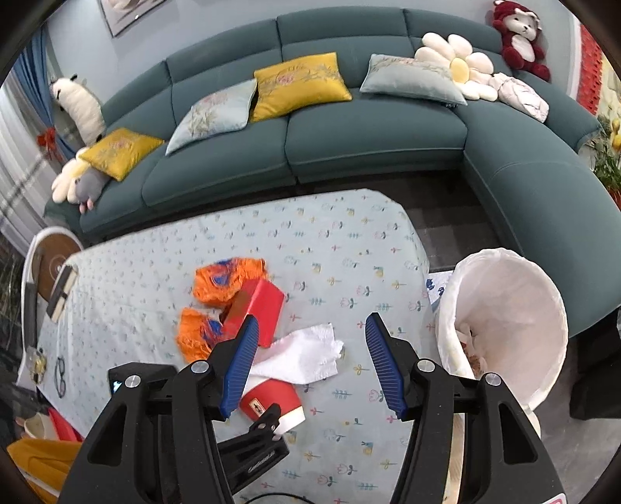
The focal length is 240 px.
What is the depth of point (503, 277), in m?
0.324
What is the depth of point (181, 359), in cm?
33.4
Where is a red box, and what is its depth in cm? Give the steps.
Location: (259, 298)
Opposite edges: (230, 306), (277, 319)
Size in the image = sqrt((277 - 230)^2 + (319 - 306)^2) = 49 px
Physical size: about 7.1 cm
Distance = focal length * physical size / size in the image = 240 * 7.1 / 49 = 34.8 cm
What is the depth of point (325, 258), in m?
0.393
